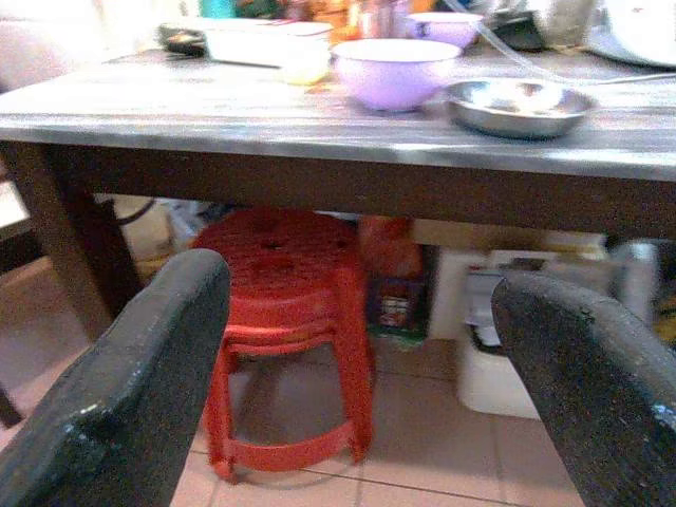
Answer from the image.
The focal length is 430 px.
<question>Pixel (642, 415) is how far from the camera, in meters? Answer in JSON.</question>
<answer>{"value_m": 0.06}</answer>
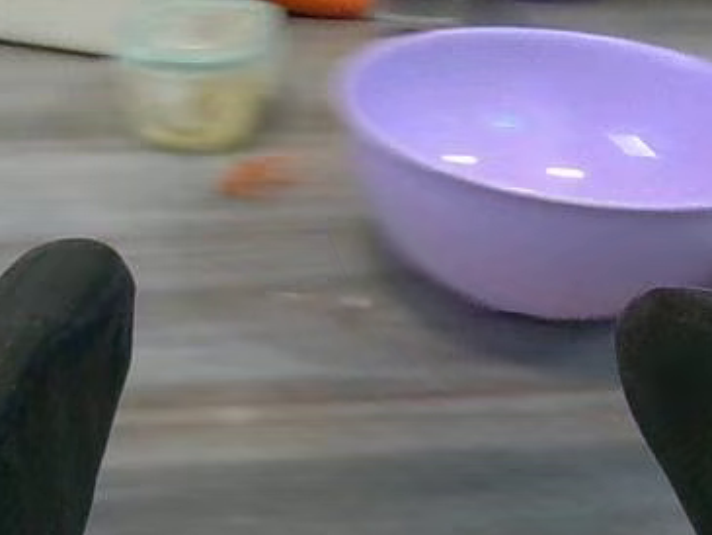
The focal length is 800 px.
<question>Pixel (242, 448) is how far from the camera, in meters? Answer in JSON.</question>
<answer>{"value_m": 0.21}</answer>
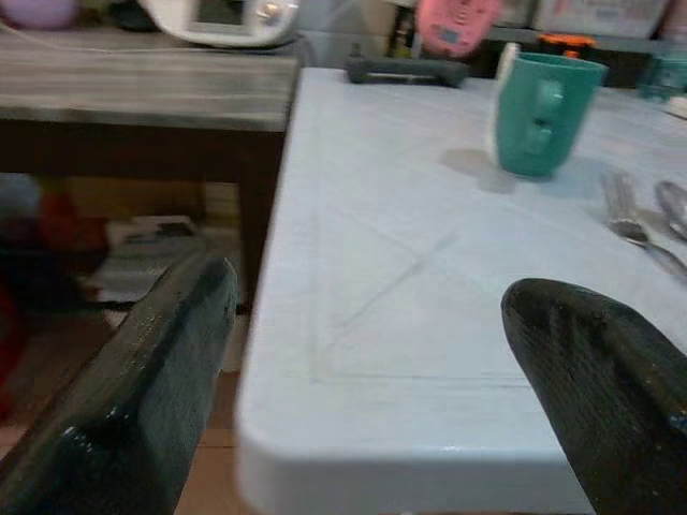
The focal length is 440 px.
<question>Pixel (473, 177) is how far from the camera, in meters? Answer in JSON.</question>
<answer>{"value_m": 0.38}</answer>
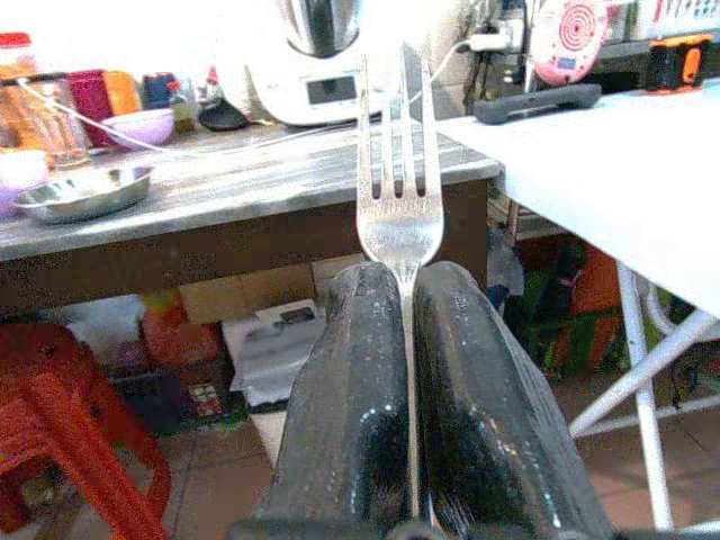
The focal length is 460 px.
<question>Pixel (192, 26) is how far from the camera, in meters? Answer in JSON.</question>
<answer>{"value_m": 1.03}</answer>
